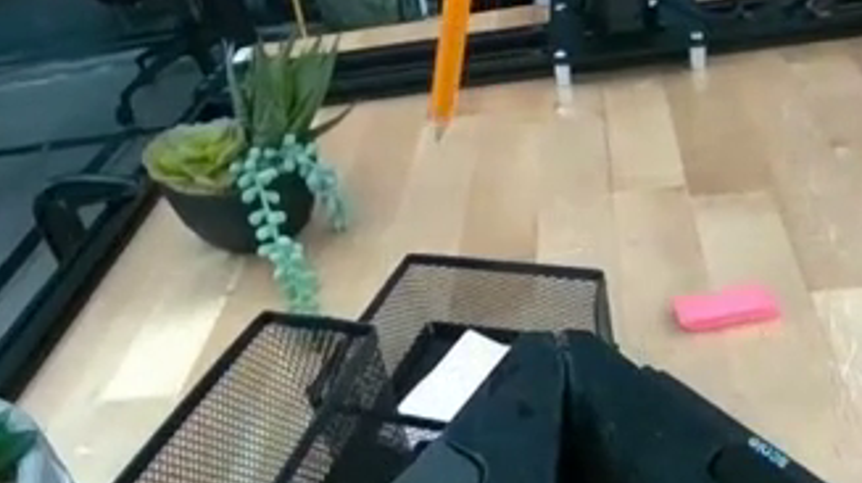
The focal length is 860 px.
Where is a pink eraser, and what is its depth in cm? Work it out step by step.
Pixel: (742, 304)
Opposite edges: (675, 316), (776, 299)
Size in the image = sqrt((776 - 675)**2 + (316 - 299)**2) = 102 px
Actual size ~ 5.0 cm
Depth = focal length * actual size / size in the image = 860 * 5.0 / 102 = 42.2 cm
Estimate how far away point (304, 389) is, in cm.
34.3
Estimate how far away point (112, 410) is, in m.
0.45
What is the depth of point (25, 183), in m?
2.62
